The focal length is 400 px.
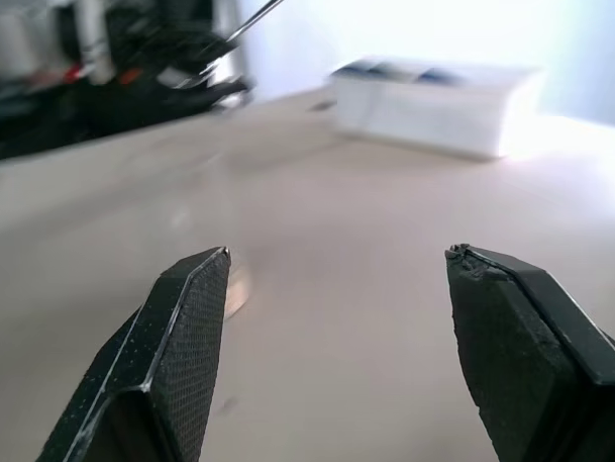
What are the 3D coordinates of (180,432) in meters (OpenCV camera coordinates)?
(-0.021, 0.033, 0.064)

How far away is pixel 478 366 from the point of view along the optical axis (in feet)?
0.269

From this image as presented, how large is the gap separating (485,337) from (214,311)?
0.057 metres

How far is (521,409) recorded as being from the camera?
0.066 metres

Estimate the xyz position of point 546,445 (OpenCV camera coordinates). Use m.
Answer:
(0.037, 0.034, 0.062)

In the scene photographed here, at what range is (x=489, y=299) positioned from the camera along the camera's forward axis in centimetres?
7.7

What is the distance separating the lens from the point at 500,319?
0.240ft

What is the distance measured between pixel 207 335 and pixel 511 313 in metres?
0.058

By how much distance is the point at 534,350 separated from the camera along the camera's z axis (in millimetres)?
63

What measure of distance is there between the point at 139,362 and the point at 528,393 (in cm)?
6.1

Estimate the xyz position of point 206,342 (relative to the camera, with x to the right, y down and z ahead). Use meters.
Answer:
(-0.021, 0.023, 0.081)

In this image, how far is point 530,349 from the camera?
0.064 m

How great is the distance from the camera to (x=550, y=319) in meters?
0.064

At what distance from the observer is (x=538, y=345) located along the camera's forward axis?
0.205 feet

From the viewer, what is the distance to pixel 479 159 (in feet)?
1.660
